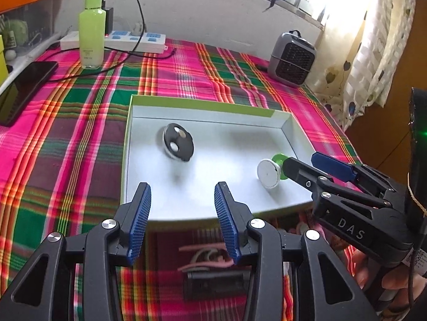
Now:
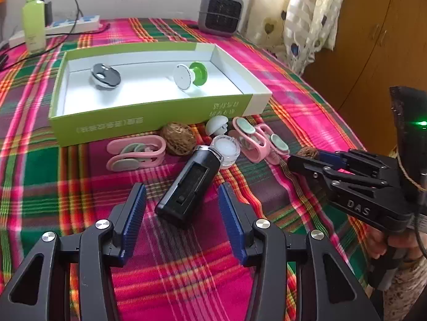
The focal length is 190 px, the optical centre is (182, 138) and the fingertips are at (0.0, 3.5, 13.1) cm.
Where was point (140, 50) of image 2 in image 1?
[216, 109]
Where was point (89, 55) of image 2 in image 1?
[159, 104]
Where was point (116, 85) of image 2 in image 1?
[189, 159]
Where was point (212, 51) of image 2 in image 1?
[286, 120]
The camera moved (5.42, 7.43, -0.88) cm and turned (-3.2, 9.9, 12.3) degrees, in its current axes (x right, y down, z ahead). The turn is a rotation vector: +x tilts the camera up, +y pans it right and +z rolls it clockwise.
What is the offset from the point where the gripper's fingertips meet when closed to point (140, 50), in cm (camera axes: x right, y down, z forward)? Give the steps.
Match in image 1: (216, 109)
Lens distortion: too large to triangulate
Depth ≈ 25.3 cm
Right of the camera ≈ -6.1 cm
Down from the camera ≈ -13.0 cm
From the fingertips = (right, down, depth) - fingertips = (-6.1, -13.0, 25.3) - (0.0, 3.5, 13.1) = (-6.1, -16.5, 12.2) cm
Would the fingertips close on that exact spot? no
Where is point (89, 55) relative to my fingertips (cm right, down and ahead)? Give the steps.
Match in image 1: (159, 104)
Lens distortion: too large to triangulate
Depth ≈ 22.4 cm
Right of the camera ≈ -12.9 cm
Down from the camera ≈ -11.7 cm
From the fingertips = (right, down, depth) - fingertips = (-12.9, -11.7, 22.4) - (0.0, 3.5, 13.1) = (-12.9, -15.2, 9.3) cm
Would the fingertips close on that exact spot? no
